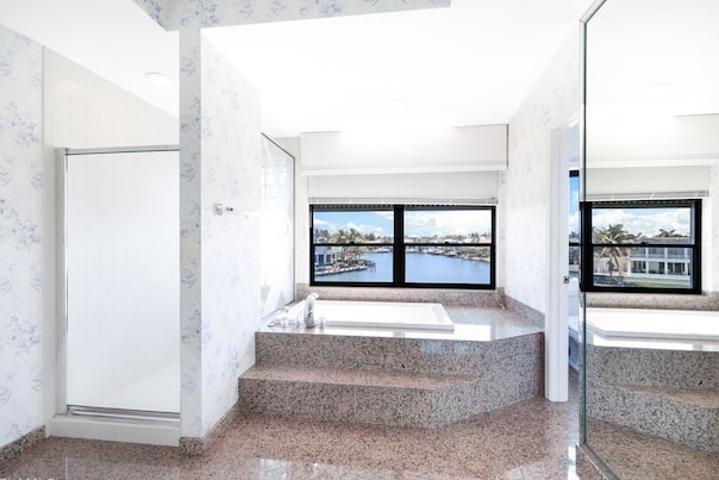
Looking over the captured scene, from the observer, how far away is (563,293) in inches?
97.1

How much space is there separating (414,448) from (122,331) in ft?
7.05

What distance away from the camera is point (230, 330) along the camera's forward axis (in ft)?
7.24

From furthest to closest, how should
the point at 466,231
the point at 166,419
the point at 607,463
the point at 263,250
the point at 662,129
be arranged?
the point at 466,231
the point at 263,250
the point at 166,419
the point at 607,463
the point at 662,129

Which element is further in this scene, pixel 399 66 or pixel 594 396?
pixel 399 66

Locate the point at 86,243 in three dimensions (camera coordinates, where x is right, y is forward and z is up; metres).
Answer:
(-1.79, 2.30, -0.02)

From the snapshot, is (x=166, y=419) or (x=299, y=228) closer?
(x=166, y=419)

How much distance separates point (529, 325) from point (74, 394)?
3.14 meters

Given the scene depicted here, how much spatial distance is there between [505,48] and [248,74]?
5.31ft

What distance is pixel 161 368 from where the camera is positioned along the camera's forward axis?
270 cm

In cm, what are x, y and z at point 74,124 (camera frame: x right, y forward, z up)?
(-182, 225, 74)

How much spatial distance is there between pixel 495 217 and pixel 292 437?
2856mm

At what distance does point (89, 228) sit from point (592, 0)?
3143mm

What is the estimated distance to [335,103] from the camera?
2.89m

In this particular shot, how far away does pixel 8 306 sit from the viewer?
1852 millimetres

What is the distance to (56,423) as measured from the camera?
206cm

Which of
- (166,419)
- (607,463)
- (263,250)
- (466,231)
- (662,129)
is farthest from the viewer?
(466,231)

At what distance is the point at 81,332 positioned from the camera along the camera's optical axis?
230cm

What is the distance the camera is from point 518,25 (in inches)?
75.1

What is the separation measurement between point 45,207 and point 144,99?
107 cm

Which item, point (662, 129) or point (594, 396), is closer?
point (662, 129)

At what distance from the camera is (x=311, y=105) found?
9.59ft

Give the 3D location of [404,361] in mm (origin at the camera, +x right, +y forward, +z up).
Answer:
(298, 2406, -815)
